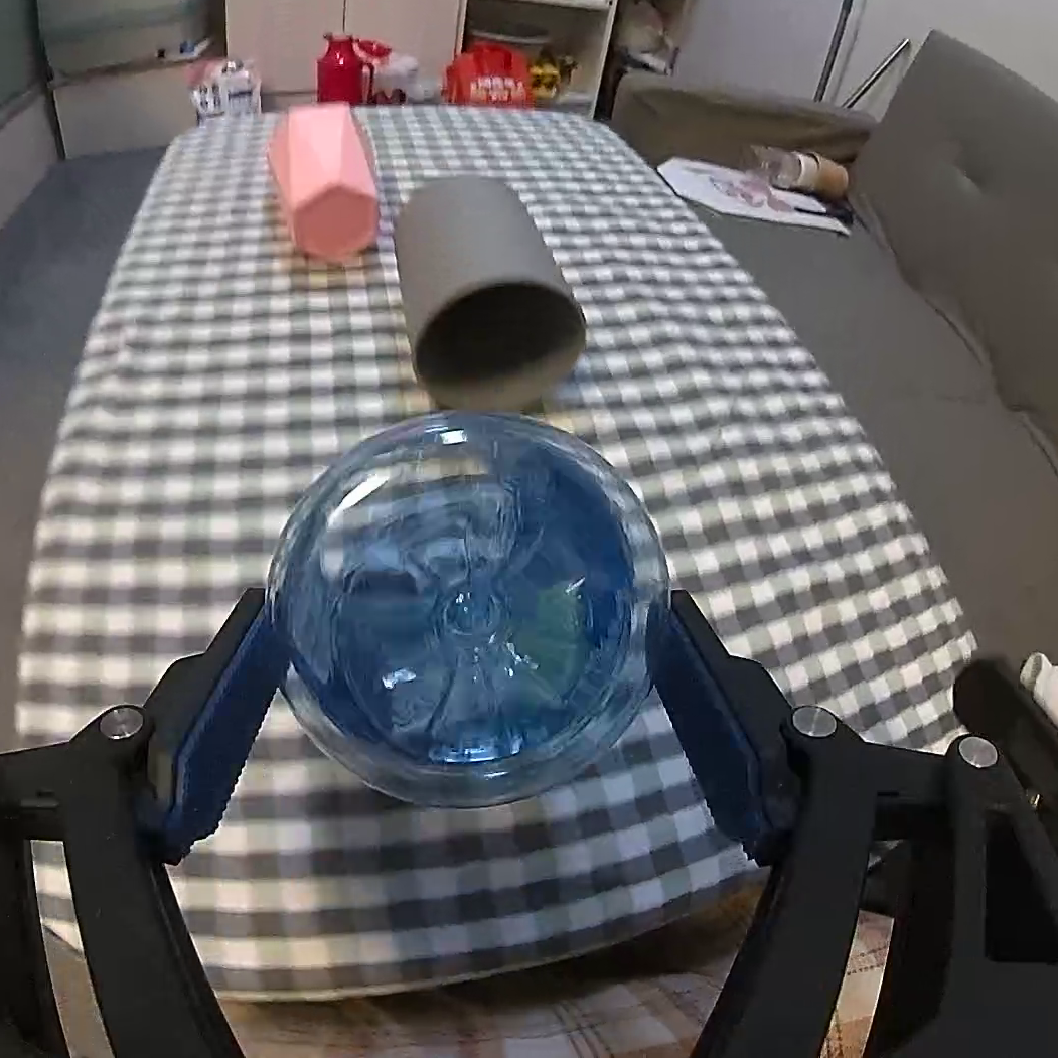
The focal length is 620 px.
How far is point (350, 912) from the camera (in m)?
0.135
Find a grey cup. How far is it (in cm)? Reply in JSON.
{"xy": [496, 328], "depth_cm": 28.3}
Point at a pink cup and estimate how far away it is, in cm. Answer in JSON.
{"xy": [317, 146], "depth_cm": 31.0}
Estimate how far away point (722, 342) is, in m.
0.315
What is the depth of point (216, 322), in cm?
28.7
